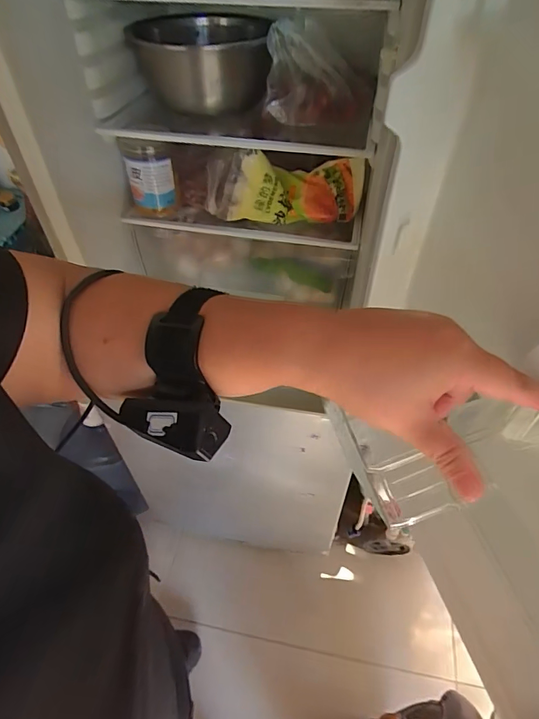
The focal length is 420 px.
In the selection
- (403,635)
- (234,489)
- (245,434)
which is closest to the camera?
(245,434)

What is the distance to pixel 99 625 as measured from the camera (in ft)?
0.723

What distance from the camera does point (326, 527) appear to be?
1.033m

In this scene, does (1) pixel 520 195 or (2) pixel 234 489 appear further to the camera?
(2) pixel 234 489

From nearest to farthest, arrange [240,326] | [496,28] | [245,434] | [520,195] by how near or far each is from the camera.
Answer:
[240,326] → [496,28] → [520,195] → [245,434]

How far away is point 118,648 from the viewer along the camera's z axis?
0.745ft

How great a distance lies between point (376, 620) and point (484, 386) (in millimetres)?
1186

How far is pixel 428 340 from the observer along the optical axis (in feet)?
0.729

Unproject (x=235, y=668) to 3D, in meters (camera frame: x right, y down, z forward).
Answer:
(-0.086, 0.792, 1.111)

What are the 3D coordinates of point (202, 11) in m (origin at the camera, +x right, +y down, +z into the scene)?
(-0.108, -0.566, 0.673)

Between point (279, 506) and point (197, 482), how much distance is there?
0.202 metres

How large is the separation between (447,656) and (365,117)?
1.280 m

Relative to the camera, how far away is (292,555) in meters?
1.279

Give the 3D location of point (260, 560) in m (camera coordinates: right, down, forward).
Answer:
(-0.026, 0.594, 1.271)

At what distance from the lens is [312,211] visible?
0.698m

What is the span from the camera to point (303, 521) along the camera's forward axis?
1039 mm

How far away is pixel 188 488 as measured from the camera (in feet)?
3.383

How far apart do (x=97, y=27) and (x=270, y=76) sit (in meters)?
0.237

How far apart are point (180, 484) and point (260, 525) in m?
0.248

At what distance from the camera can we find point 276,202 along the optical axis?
2.306ft

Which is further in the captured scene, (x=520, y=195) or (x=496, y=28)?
(x=520, y=195)

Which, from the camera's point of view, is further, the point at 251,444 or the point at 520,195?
the point at 251,444

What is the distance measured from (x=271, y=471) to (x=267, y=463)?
0.025 meters
